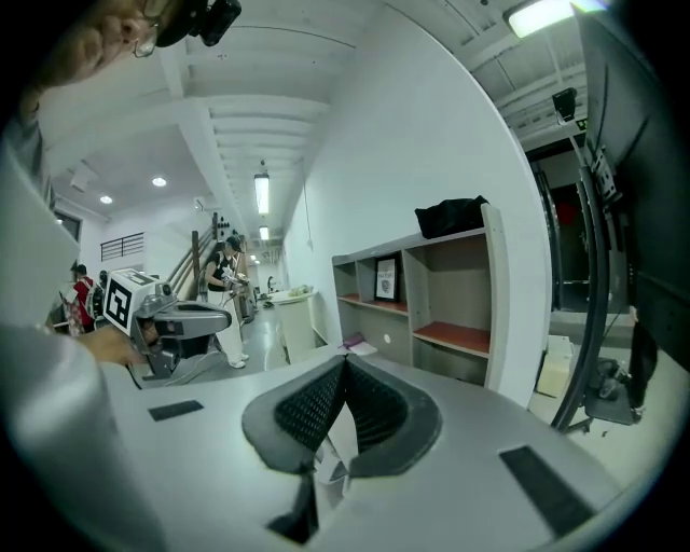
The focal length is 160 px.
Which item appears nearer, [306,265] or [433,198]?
[433,198]

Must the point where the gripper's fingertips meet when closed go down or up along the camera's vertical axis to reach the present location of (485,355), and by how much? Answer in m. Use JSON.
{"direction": "down", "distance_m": 0.127}

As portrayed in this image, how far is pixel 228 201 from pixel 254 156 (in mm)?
1019

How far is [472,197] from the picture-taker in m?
0.369

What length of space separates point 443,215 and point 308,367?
92.7 cm

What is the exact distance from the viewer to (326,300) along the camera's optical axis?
1.702 m

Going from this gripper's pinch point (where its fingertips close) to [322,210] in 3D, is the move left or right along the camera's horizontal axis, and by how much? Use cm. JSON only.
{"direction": "left", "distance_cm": 20.0}

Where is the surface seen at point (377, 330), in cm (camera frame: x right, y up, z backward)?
(18.9, -31.1, -89.6)

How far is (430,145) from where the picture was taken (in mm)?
440

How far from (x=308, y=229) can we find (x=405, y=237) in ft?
5.073

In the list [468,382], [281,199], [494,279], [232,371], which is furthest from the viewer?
[281,199]

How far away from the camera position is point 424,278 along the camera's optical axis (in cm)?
52.4

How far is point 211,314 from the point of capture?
18.0 cm

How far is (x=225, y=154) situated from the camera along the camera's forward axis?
5.008 feet

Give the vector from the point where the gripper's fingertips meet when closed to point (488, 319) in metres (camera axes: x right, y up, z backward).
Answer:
(0.418, -0.071, -0.261)

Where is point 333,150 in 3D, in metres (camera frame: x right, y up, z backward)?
(-0.089, 1.003, -1.109)

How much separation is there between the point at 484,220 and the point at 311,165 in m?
1.916

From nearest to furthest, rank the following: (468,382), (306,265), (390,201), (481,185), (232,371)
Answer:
(481,185) → (468,382) → (390,201) → (232,371) → (306,265)

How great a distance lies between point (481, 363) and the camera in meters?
0.382

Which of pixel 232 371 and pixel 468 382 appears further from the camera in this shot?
pixel 232 371

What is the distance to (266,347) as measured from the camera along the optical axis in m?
2.100

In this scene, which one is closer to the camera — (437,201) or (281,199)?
(437,201)

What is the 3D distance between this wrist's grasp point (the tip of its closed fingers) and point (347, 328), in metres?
1.010

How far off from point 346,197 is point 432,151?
671mm

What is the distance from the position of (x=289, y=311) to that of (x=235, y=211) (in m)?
2.646

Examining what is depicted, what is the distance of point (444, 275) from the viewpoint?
0.495 metres

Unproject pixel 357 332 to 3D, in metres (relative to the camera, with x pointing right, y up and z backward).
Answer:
(0.086, -0.392, -1.091)
